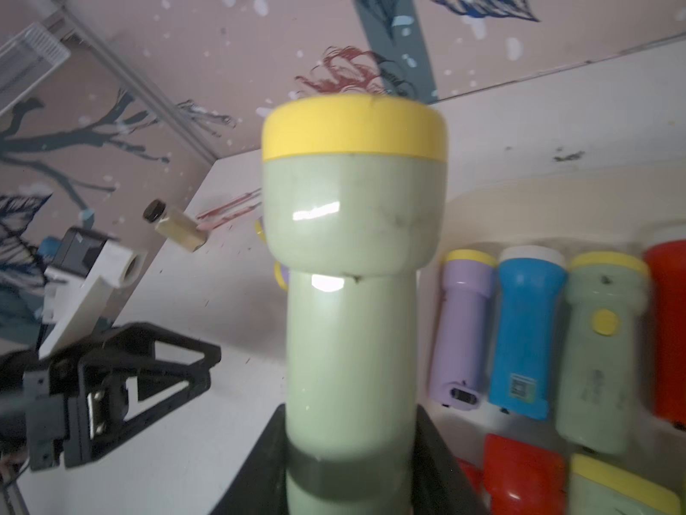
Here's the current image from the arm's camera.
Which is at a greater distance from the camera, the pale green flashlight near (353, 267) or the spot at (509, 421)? spot at (509, 421)
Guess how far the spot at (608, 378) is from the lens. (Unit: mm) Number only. 172
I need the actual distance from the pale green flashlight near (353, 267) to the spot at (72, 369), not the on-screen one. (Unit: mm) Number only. 247
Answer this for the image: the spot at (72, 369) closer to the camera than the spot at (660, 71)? Yes.
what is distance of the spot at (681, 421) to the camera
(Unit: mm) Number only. 158
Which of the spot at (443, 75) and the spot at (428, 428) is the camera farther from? spot at (443, 75)
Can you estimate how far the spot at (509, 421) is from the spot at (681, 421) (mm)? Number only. 91
